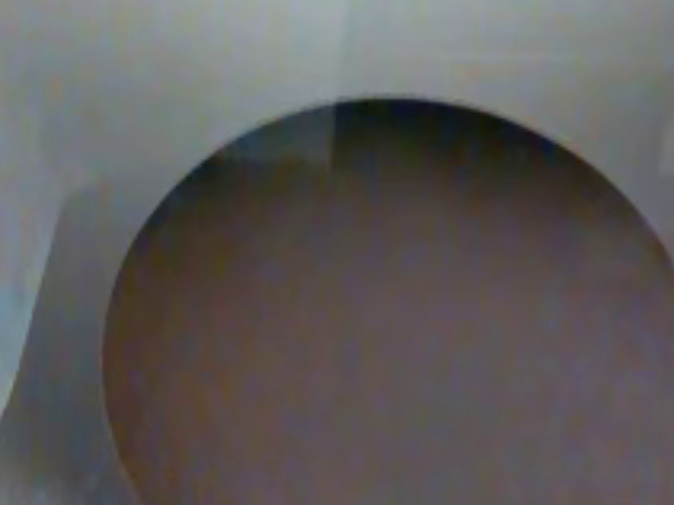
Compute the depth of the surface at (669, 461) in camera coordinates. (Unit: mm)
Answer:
approx. 85 millimetres
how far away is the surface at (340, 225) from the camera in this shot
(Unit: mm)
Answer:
approx. 82 millimetres
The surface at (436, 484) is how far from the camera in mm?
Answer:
approx. 88 millimetres
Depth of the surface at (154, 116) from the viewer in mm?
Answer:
approx. 80 millimetres
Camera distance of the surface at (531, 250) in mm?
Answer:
approx. 81 millimetres
